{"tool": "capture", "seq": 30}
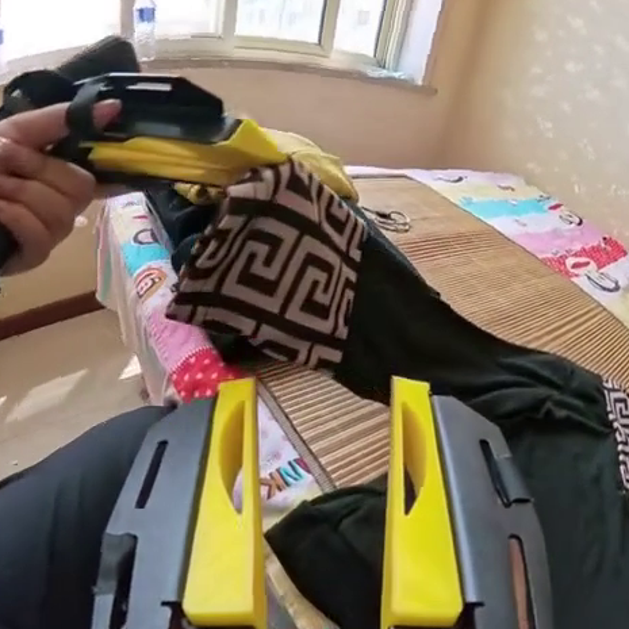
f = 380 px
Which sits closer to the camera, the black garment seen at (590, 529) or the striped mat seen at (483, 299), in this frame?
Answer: black garment
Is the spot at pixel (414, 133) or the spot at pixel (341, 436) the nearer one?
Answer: spot at pixel (341, 436)
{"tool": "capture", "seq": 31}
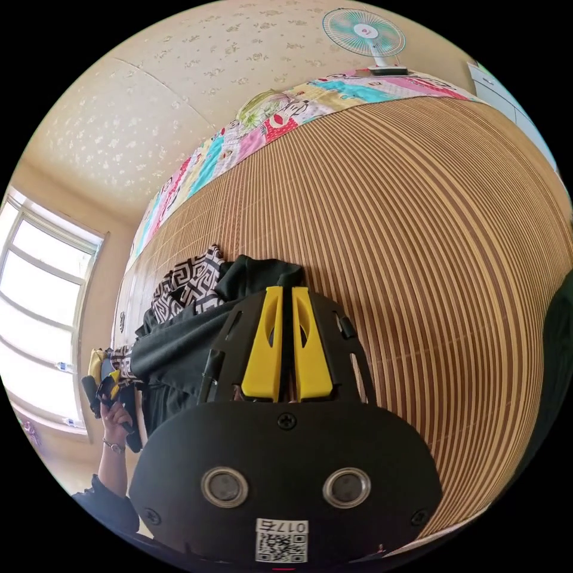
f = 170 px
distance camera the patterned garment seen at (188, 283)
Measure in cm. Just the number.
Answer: 27
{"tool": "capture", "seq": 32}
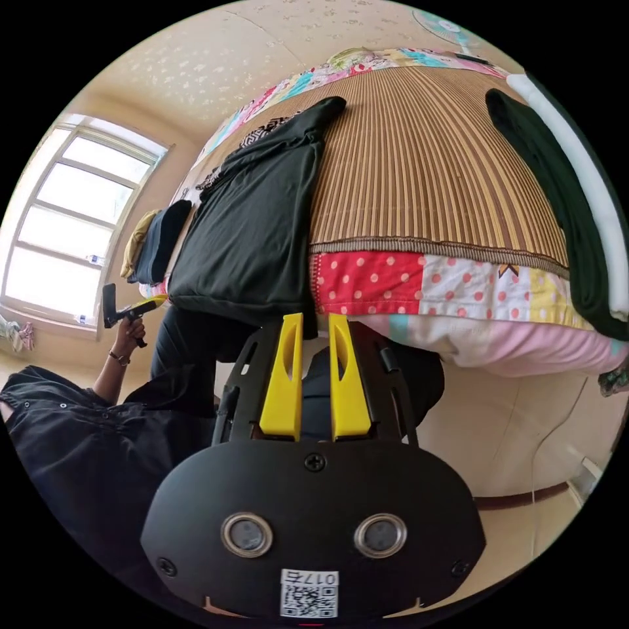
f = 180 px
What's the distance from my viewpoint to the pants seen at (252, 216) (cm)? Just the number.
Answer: 27
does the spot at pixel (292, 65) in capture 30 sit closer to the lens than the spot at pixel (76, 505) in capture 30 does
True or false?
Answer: false
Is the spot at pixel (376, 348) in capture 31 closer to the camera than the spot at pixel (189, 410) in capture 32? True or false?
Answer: true
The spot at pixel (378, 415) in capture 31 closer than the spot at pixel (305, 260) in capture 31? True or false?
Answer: true
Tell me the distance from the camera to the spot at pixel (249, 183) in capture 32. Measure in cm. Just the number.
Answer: 31
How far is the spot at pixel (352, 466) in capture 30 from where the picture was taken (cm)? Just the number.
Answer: 36
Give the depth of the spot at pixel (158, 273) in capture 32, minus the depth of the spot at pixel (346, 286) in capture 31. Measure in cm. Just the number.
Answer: 33
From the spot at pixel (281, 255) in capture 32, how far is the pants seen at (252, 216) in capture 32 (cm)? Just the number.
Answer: 13
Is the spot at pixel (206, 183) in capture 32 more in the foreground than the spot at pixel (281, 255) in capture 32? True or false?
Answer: false
